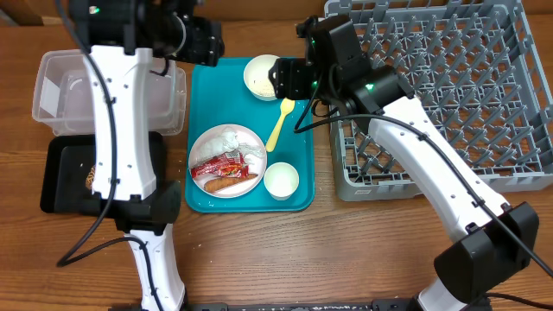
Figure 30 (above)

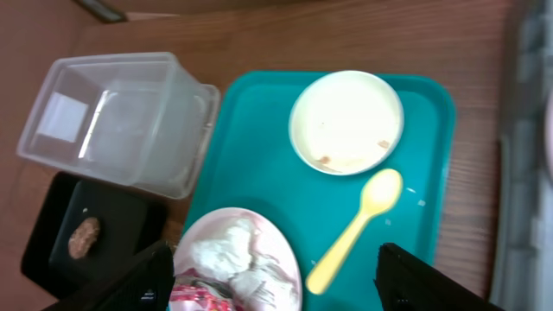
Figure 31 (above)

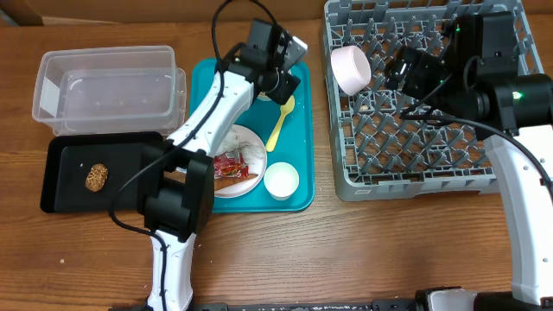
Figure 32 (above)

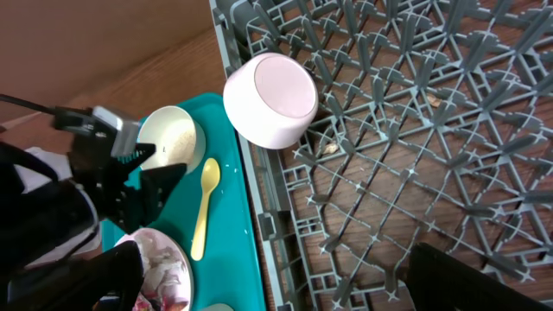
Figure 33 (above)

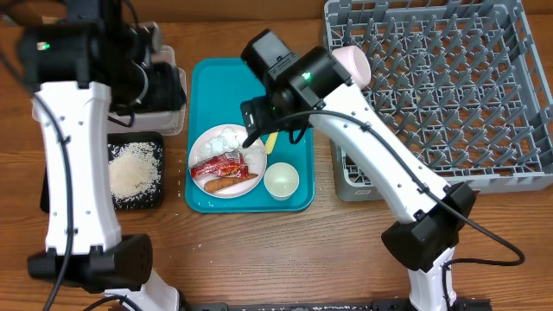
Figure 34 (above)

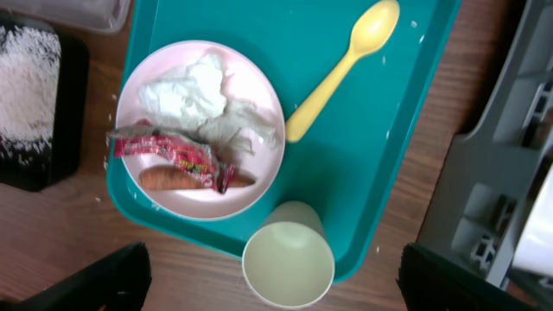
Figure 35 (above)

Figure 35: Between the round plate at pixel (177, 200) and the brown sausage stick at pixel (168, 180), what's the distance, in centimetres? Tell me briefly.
Roughly 3 cm in a straight line.
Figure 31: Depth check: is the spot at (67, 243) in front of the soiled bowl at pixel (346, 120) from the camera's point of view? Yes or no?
no
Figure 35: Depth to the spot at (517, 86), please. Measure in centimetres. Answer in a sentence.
Its depth is about 21 cm.
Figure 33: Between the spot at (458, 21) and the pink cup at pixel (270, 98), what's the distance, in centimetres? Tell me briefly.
25 cm
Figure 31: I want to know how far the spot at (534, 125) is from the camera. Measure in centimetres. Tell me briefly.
21 cm.
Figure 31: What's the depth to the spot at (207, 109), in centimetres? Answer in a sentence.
It's about 45 cm away.
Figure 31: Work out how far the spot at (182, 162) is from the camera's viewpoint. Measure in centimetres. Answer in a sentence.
I'd estimate 42 cm.
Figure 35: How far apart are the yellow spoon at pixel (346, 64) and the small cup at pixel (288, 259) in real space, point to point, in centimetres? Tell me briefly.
About 19 cm.
